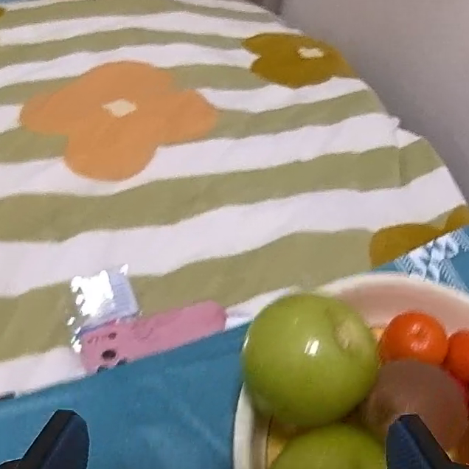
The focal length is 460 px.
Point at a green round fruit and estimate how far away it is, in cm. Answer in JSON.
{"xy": [309, 353], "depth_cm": 15.4}
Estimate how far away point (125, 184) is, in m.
0.546
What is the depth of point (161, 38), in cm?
73.9
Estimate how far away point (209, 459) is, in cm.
20.3
